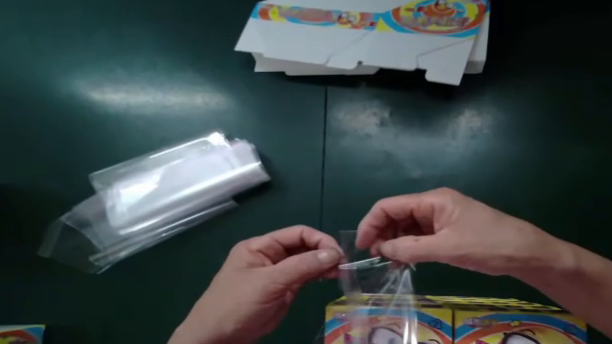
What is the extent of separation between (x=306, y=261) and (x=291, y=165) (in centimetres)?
30.9

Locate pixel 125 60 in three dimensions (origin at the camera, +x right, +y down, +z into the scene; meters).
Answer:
(-0.284, -0.225, 0.654)

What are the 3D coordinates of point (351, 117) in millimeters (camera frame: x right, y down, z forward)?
(69, -103, 501)

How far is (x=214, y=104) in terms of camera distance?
57.8 cm

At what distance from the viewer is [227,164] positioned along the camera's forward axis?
483mm

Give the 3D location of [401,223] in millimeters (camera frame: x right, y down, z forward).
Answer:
(71, 49, 224)

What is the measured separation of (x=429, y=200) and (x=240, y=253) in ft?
0.432

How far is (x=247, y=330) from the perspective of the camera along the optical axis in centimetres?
17.8

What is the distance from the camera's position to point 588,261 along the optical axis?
0.145 m

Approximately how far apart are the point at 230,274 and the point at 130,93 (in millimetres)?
547

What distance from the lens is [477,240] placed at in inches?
6.18

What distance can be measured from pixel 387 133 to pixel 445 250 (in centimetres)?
33.9

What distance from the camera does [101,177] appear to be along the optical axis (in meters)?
0.527

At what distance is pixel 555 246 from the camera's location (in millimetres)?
149

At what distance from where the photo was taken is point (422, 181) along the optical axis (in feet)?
1.424

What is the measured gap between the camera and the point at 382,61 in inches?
19.91

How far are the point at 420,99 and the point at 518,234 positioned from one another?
0.395 meters

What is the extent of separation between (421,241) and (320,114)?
0.385 meters
